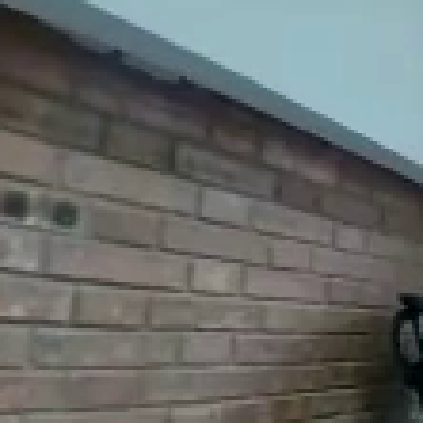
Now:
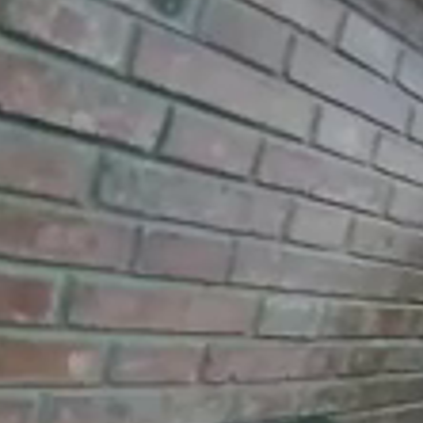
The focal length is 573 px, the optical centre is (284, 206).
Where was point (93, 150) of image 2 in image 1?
[27, 329]
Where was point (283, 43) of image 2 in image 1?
[155, 224]
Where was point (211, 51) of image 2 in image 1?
[102, 243]
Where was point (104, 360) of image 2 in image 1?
out of view
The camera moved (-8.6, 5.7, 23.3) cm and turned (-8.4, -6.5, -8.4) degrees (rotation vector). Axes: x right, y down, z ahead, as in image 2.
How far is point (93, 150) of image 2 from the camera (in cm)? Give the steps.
In image 1: (27, 329)
Lens distortion: too large to triangulate
Depth ~ 48.2 cm
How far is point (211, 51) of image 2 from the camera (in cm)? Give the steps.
In image 1: (102, 243)
Lens distortion: too large to triangulate
Depth ~ 53.9 cm
